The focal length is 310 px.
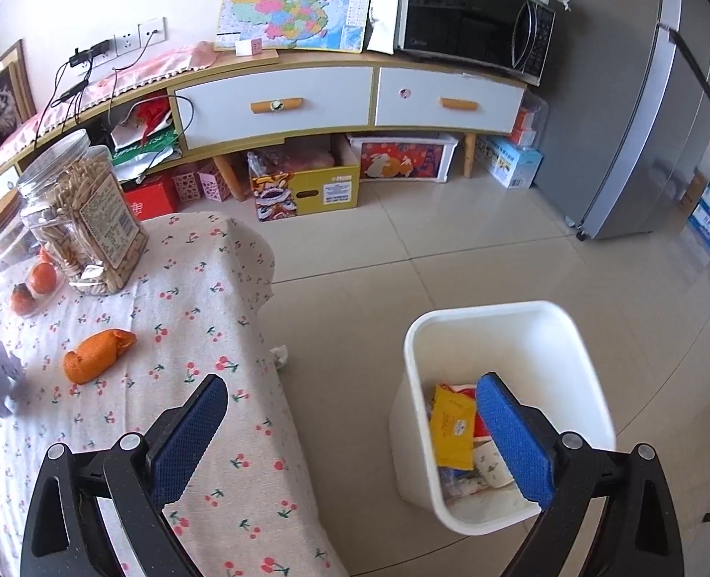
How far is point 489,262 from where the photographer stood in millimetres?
736

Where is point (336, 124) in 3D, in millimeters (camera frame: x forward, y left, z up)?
(705, 47, 419)

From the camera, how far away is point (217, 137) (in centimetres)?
63.4

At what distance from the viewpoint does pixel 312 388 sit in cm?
52.2

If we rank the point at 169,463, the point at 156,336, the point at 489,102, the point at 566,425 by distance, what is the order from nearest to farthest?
the point at 169,463 < the point at 156,336 < the point at 566,425 < the point at 489,102

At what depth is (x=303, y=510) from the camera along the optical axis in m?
0.16

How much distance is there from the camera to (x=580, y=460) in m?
0.05

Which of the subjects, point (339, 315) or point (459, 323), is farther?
point (339, 315)

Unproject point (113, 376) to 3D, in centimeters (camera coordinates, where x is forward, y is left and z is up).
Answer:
(18.8, 20.0, -7.2)

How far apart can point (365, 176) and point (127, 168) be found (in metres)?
0.69

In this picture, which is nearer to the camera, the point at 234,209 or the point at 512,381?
the point at 512,381

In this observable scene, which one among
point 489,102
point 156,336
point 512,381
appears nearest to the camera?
point 156,336

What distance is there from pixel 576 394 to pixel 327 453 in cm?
38.4

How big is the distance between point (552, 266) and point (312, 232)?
674mm

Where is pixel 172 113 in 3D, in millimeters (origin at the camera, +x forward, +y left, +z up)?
(544, 429, 414)

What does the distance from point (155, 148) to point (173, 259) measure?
0.52 metres

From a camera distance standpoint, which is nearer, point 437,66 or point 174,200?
point 437,66

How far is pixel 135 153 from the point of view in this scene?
55.8 centimetres

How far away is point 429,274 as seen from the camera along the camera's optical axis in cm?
69.8

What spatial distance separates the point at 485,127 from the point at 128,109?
99.7 centimetres

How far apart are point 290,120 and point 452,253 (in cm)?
52.4

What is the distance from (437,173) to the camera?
934 mm

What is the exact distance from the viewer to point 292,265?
695 millimetres
